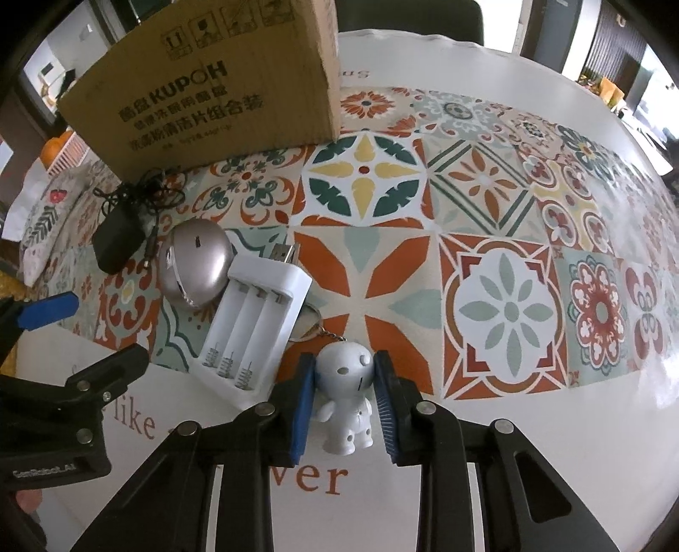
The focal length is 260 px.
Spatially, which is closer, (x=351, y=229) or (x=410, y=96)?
(x=351, y=229)

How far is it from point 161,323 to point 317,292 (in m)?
0.114

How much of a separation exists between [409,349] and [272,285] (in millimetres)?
76

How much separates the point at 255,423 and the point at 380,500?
3.62 inches

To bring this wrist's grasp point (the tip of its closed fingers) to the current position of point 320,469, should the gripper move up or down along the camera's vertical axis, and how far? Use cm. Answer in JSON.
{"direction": "down", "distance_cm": 5.6}

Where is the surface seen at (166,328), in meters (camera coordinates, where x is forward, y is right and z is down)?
(0.147, -0.120, 0.025)

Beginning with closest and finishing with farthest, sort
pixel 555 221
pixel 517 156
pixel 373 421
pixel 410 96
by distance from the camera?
pixel 373 421 → pixel 555 221 → pixel 517 156 → pixel 410 96

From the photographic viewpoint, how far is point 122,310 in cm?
15.6

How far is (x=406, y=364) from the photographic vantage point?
0.128 m

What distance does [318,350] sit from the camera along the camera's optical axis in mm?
135

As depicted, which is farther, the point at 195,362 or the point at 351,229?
the point at 351,229

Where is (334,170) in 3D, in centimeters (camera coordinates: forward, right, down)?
(17.4, -0.6, -8.8)

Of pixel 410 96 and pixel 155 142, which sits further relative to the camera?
pixel 410 96

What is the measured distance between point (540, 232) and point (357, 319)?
5.76 inches

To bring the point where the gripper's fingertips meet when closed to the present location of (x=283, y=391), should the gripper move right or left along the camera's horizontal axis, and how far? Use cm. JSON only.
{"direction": "left", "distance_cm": 2.3}

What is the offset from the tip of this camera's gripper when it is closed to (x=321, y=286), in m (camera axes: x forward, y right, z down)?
(0.017, -0.014, -0.040)

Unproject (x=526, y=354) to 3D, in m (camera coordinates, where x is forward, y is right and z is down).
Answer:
(0.121, 0.106, 0.036)

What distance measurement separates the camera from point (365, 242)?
0.501 ft

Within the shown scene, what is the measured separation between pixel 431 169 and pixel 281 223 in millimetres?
114

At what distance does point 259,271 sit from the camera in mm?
129

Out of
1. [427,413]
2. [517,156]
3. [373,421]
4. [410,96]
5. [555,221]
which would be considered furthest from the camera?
[410,96]

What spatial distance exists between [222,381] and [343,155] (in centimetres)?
17.1

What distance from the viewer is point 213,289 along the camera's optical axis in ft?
0.434

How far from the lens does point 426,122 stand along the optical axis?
18.8 centimetres

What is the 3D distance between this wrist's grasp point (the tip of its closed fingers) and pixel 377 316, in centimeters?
3.0

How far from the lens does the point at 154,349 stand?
14.3cm

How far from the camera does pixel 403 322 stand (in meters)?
0.135
